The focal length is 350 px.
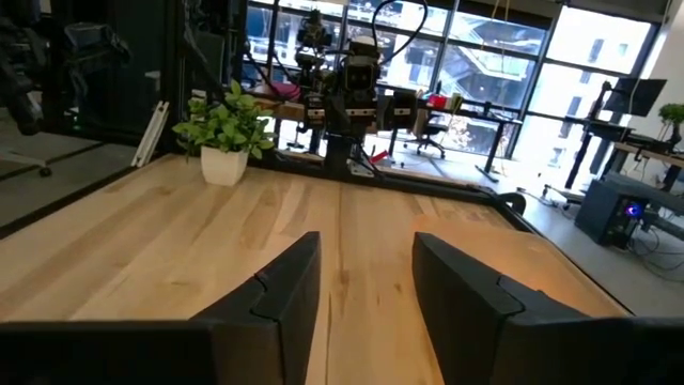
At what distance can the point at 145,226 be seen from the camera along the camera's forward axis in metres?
0.452

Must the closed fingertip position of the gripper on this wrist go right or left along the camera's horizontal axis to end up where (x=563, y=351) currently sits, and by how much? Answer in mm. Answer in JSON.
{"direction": "right", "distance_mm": 20}

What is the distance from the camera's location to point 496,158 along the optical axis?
4.618 metres

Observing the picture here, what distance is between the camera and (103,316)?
30.3 cm

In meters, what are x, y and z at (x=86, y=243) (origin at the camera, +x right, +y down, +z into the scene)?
(-0.291, 0.060, 0.395)

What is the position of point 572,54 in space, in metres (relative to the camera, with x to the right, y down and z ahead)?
(2.807, -1.655, 4.183)

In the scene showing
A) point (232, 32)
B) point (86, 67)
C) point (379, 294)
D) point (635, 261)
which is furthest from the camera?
point (635, 261)

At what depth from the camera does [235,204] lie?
560 mm

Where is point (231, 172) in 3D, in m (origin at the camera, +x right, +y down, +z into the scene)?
(-0.191, -0.032, 0.612)

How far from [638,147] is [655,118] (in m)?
0.576

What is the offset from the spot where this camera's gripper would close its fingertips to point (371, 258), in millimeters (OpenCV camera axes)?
(31, 73, 368)

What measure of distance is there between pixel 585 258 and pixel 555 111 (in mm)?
2344

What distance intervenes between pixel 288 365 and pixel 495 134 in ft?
16.162

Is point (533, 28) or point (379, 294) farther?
point (533, 28)

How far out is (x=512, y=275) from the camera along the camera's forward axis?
488 mm

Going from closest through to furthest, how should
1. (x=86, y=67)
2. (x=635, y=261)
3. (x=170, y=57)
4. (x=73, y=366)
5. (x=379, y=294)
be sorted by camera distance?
(x=73, y=366) < (x=379, y=294) < (x=170, y=57) < (x=86, y=67) < (x=635, y=261)

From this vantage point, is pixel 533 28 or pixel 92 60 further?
pixel 533 28

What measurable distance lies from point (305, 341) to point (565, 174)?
201.18 inches

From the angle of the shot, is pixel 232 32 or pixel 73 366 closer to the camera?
pixel 73 366

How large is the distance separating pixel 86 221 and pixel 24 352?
0.495m

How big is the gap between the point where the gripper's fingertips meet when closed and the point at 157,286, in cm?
31.9

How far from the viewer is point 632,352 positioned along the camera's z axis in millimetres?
38

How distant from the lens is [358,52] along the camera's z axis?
1.964 ft

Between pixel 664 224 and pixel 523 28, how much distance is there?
101.98 inches

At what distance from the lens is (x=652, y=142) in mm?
3146

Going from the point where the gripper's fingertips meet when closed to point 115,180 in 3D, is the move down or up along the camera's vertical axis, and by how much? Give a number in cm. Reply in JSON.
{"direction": "up", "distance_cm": 3.6}

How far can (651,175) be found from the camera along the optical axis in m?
3.308
